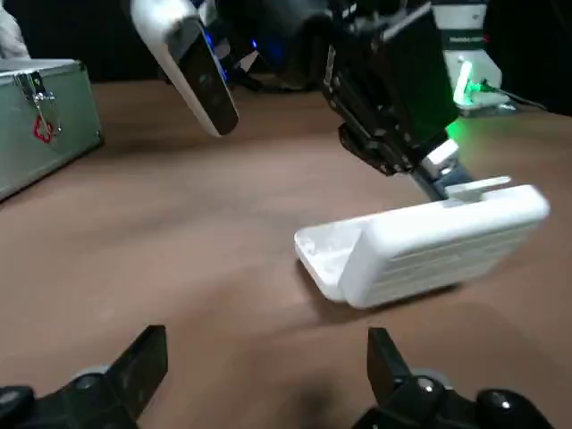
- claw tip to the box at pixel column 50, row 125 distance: 422 millimeters.
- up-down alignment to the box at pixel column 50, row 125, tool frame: Up by 131 millimeters.
